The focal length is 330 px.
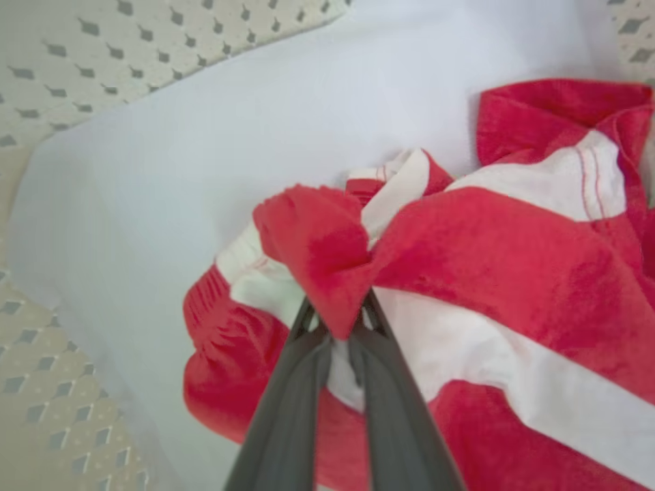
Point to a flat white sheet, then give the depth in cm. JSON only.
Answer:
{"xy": [203, 149], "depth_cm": 16.4}

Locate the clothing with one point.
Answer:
(511, 258)

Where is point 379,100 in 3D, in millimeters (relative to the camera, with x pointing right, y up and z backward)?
(27, 74, -172)

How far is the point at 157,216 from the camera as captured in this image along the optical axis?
0.531 feet

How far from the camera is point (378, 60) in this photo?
0.557 ft

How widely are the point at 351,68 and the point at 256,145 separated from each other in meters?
0.06

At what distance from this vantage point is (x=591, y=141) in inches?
5.56

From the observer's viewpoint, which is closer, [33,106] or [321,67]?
[33,106]

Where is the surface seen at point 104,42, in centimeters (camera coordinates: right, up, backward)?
(-8.6, 7.9, -13.0)

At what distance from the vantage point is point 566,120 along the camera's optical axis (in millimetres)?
154

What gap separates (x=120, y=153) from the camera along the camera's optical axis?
0.513ft

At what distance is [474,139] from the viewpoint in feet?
0.57

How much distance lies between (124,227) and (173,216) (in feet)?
0.07

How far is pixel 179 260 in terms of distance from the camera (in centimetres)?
16.5

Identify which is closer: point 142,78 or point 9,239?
point 9,239

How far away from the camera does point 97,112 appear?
15.3cm

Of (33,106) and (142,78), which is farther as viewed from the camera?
(142,78)

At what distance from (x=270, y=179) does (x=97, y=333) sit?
109 millimetres

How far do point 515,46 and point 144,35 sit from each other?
171 mm
